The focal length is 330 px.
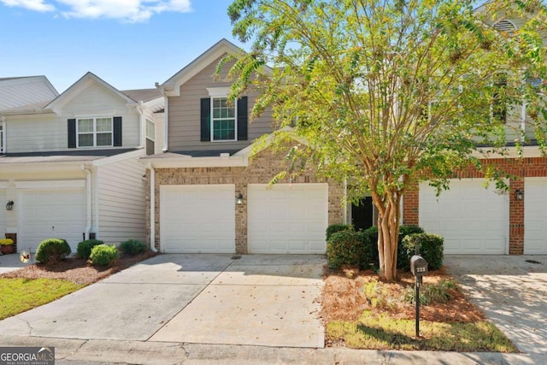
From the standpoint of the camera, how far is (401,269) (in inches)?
313

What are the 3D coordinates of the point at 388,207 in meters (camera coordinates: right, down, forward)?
(2.42, 0.52, 6.84)

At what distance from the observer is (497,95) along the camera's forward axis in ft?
20.7

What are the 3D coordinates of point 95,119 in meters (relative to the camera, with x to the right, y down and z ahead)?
(-7.30, -2.59, 13.34)

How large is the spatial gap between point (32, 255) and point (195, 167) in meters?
6.35

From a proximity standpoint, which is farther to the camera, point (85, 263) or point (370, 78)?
point (85, 263)

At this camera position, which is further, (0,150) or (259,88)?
(0,150)

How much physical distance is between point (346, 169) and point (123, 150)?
9572 millimetres

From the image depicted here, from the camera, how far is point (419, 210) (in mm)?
10227

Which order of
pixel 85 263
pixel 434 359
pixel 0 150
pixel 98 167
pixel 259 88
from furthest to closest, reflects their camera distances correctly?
1. pixel 0 150
2. pixel 98 167
3. pixel 85 263
4. pixel 259 88
5. pixel 434 359

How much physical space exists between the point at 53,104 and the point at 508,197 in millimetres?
16775

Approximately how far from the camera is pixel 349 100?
639 centimetres

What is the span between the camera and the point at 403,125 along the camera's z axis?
254 inches

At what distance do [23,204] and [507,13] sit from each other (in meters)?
15.2

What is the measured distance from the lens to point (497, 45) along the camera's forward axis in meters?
5.60

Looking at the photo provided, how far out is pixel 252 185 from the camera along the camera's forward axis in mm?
10852

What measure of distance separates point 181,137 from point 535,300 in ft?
36.7

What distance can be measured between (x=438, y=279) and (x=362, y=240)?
1819mm

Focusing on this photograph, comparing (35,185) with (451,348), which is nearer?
(451,348)

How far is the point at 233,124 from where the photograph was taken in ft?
39.8

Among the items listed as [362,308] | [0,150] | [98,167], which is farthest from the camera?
[0,150]

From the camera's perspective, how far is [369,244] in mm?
8180

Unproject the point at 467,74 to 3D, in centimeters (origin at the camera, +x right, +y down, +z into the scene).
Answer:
(378, -209, 632)
